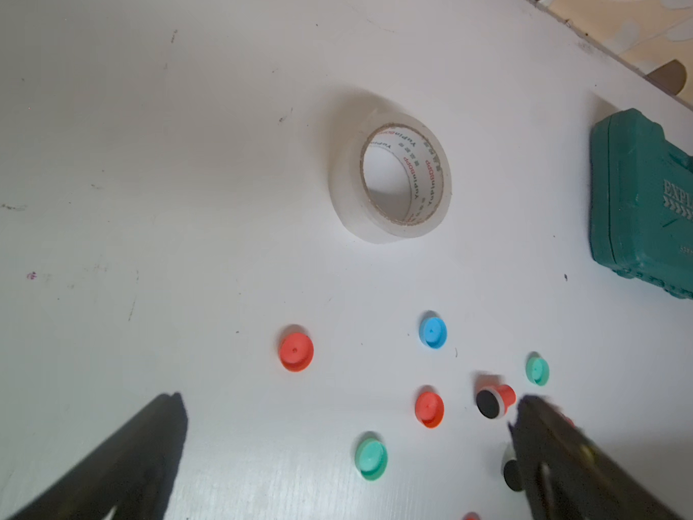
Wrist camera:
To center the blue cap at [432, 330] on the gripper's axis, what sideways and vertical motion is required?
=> 7.7 centimetres right, 14.0 centimetres down
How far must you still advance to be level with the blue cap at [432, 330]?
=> 17.5 centimetres
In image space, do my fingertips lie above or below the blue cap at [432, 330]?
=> below
